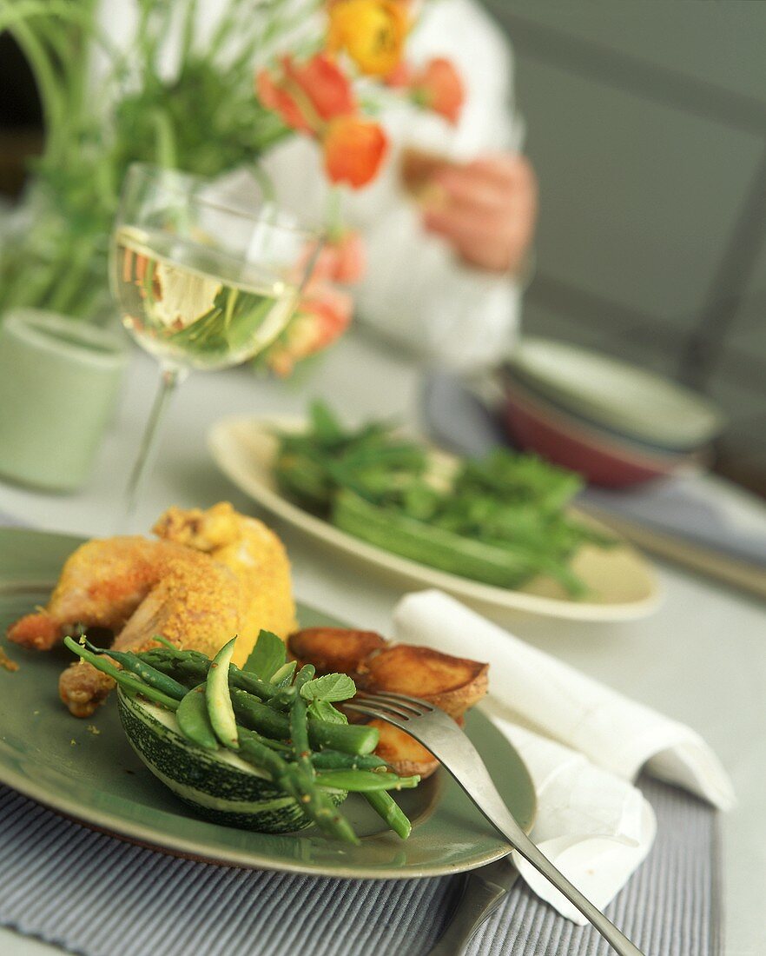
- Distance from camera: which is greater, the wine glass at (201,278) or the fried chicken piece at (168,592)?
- It would be the wine glass.
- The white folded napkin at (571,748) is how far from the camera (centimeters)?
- Estimated at 83.3 cm.
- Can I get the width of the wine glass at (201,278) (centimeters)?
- It's about 10.0 cm across.
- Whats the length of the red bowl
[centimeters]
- It's 16.4 cm long.
